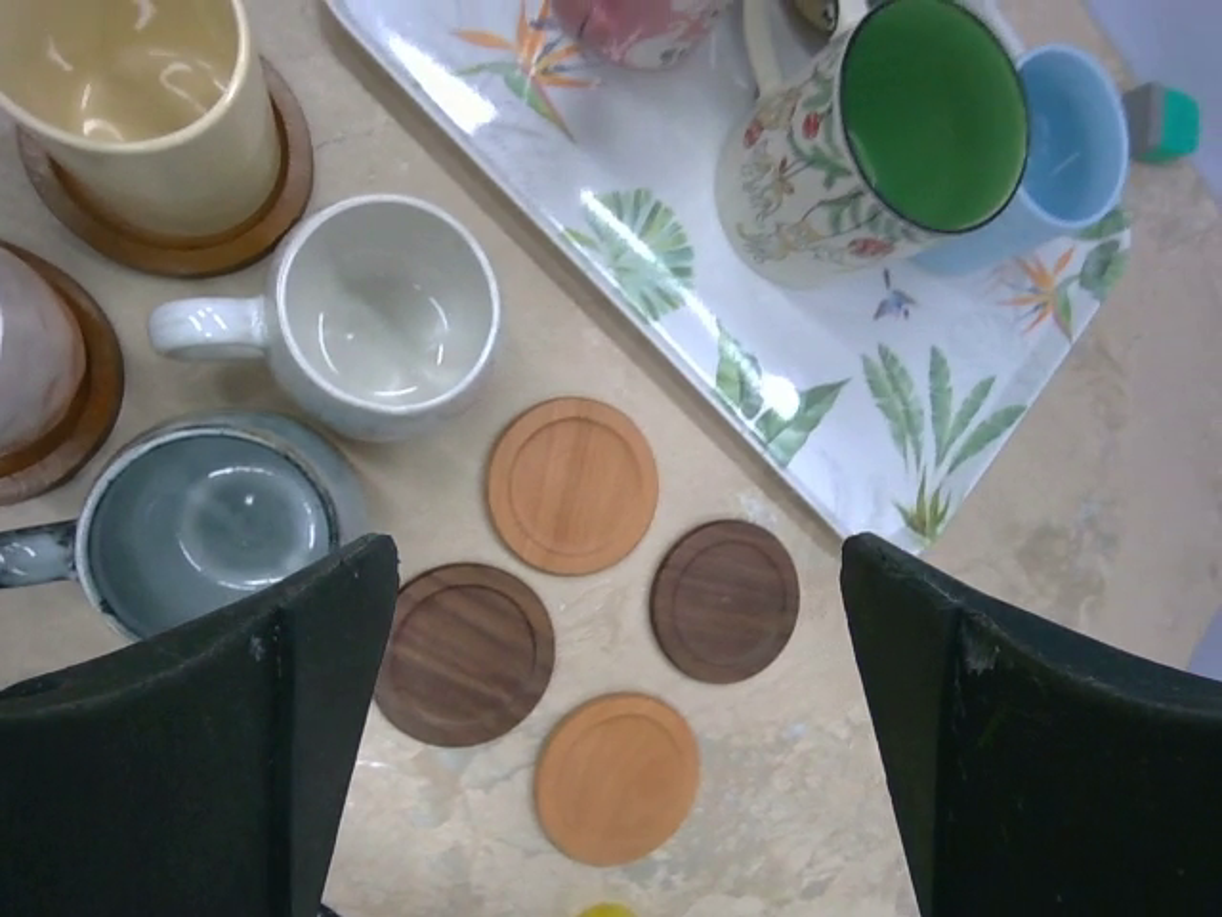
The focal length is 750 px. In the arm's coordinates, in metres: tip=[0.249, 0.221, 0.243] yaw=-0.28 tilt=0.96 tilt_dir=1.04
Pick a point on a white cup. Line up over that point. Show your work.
White cup: pixel (375, 323)
Spot straight below the gripper: (465, 510)
Offset right in the image ≈ -0.043 m
Offset up in the image ≈ 0.087 m
Image right, in the arm's axes = (cos(yaw), sin(yaw)) = (cos(-0.28), sin(-0.28)) = (0.961, -0.276)
Image up, in the arm's axes = (-sin(yaw), cos(yaw)) = (0.276, 0.961)
Move = offset right × image right + offset up × image up = -0.043 × (0.961, -0.276) + 0.087 × (0.276, 0.961) = (-0.017, 0.095) m
Goal = tip + move = (0.249, 0.221) + (-0.017, 0.095) = (0.232, 0.316) m
Length of the move = √((-0.017)² + 0.095²) = 0.097 m
Lined up already (within 0.02 m)? 0.097 ≥ 0.02, so no
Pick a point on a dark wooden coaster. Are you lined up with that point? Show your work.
Dark wooden coaster: pixel (722, 602)
Spot straight below the gripper: (465, 510)
Offset right in the image ≈ 0.138 m
Offset up in the image ≈ -0.052 m
Image right, in the arm's axes = (cos(yaw), sin(yaw)) = (cos(-0.28), sin(-0.28)) = (0.961, -0.276)
Image up, in the arm's axes = (-sin(yaw), cos(yaw)) = (0.276, 0.961)
Move = offset right × image right + offset up × image up = 0.138 × (0.961, -0.276) + (-0.052) × (0.276, 0.961) = (0.118, -0.088) m
Goal = tip + move = (0.249, 0.221) + (0.118, -0.088) = (0.367, 0.133) m
Length of the move = √(0.118² + (-0.088)²) = 0.147 m
Lined up (within 0.02 m)? 0.147 ≥ 0.02, so no
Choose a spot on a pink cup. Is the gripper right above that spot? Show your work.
Pink cup: pixel (634, 33)
Spot straight below the gripper: (465, 510)
Offset right in the image ≈ 0.070 m
Offset up in the image ≈ 0.220 m
Image right, in the arm's axes = (cos(yaw), sin(yaw)) = (cos(-0.28), sin(-0.28)) = (0.961, -0.276)
Image up, in the arm's axes = (-sin(yaw), cos(yaw)) = (0.276, 0.961)
Move = offset right × image right + offset up × image up = 0.070 × (0.961, -0.276) + 0.220 × (0.276, 0.961) = (0.128, 0.192) m
Goal = tip + move = (0.249, 0.221) + (0.128, 0.192) = (0.377, 0.413) m
Length of the move = √(0.128² + 0.192²) = 0.231 m
Lined up (within 0.02 m)? 0.231 ≥ 0.02, so no
